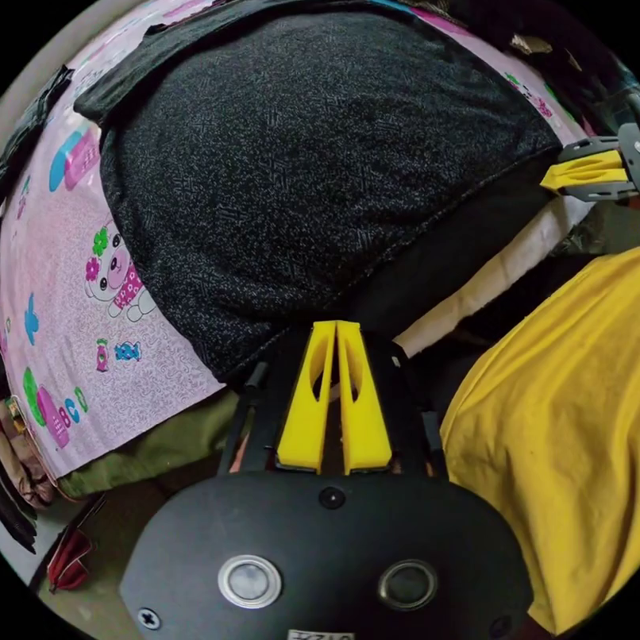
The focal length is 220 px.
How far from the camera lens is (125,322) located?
5.92 inches

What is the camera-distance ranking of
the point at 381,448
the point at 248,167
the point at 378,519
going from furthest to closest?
the point at 248,167 → the point at 381,448 → the point at 378,519

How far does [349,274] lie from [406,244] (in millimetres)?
43

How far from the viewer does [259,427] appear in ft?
0.224

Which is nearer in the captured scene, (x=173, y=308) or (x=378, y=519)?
(x=378, y=519)

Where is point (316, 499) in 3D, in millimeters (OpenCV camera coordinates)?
(-1, 44, 45)

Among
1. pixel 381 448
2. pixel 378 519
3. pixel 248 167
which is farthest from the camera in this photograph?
pixel 248 167

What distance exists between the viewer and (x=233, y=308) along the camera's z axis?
128mm

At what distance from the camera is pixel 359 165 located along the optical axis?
12.9 cm

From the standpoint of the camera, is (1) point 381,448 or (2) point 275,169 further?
(2) point 275,169

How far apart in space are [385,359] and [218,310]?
10.1cm

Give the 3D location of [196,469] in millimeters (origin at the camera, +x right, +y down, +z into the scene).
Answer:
(-121, 143, 167)

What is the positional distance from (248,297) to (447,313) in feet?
0.464

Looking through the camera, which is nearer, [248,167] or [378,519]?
[378,519]

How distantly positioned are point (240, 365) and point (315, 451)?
0.274 ft

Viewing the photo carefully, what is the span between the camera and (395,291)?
0.136 meters

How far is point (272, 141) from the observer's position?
125 millimetres

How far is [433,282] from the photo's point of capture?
0.448ft

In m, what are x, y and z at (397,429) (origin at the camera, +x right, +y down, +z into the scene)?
(0.026, 0.036, 0.067)

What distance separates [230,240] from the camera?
0.128 m

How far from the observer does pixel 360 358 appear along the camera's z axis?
0.096 m

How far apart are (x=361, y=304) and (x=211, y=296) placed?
0.093m

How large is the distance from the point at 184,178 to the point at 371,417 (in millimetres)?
188
